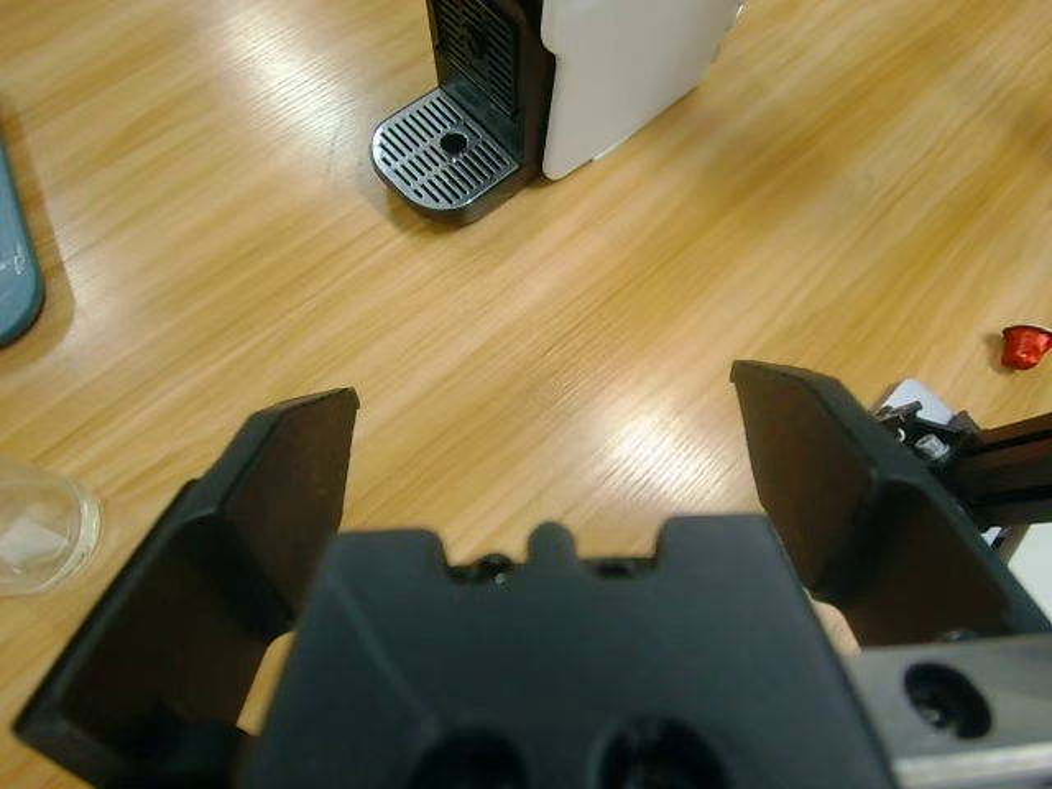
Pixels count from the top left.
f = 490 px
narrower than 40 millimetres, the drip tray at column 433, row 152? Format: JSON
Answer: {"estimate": false}
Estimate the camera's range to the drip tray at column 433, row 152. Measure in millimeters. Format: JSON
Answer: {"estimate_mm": 324}
